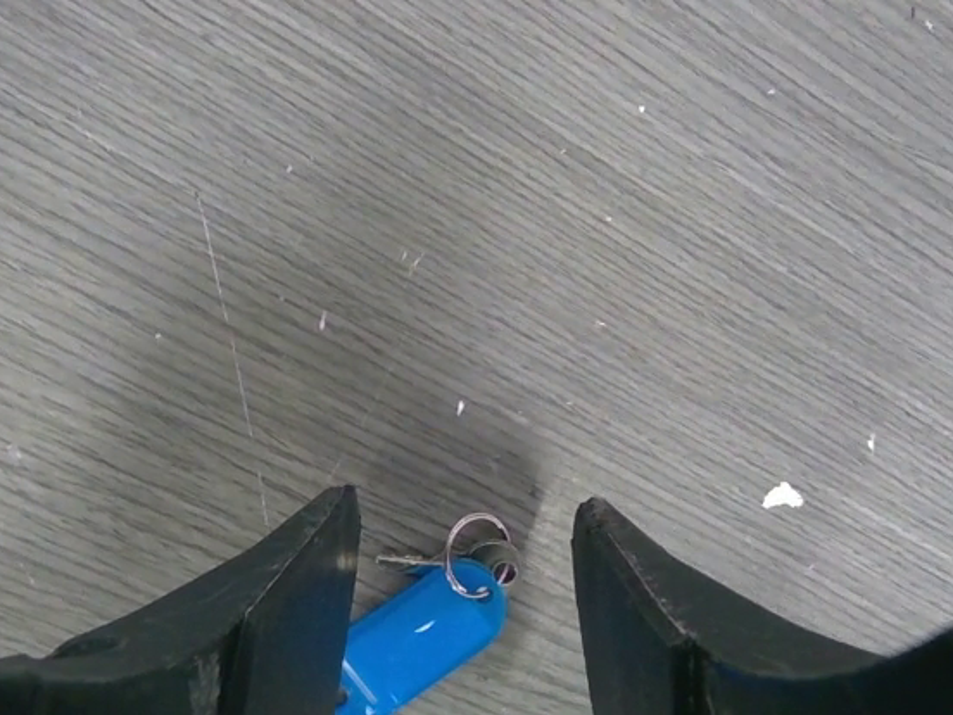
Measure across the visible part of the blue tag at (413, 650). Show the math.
True span ≈ 2.0 cm
Edge pixels: (382, 605), (435, 681)
Span in the image = √((435 − 382)² + (681 − 605)²) = 93 px
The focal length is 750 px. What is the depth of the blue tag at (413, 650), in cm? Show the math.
Distance = focal length × true span / span in the image = 750 × 2.0 / 93 = 16.1 cm
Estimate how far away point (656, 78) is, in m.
0.168
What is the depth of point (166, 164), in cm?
14.9
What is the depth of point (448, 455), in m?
0.165
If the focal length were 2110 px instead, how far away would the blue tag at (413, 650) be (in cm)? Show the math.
Distance = focal length × true span / span in the image = 2110 × 2.0 / 93 = 45.4 cm
